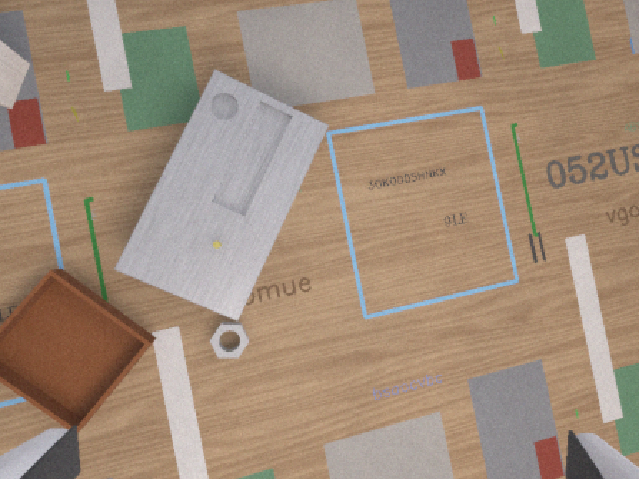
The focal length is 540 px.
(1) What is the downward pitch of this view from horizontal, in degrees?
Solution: 84
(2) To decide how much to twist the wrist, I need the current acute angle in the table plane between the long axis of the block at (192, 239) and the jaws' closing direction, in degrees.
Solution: 66
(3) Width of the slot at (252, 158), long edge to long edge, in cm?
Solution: 2.6
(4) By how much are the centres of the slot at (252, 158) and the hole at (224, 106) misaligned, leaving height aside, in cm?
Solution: 4.3
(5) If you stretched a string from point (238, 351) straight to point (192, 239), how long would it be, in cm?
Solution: 9.7
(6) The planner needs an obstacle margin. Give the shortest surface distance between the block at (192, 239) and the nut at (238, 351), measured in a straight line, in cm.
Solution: 0.7
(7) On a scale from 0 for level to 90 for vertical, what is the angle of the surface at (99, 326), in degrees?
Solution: 0
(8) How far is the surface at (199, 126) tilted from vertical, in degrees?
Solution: 90
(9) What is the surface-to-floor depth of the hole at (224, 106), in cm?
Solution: 0.8
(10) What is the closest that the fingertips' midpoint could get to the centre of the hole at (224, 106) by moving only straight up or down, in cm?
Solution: 14.9
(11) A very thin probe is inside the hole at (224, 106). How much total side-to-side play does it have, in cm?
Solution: 2.0
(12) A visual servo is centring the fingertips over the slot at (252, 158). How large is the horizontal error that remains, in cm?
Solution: 10.8
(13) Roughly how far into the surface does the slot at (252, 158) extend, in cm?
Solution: 0.7
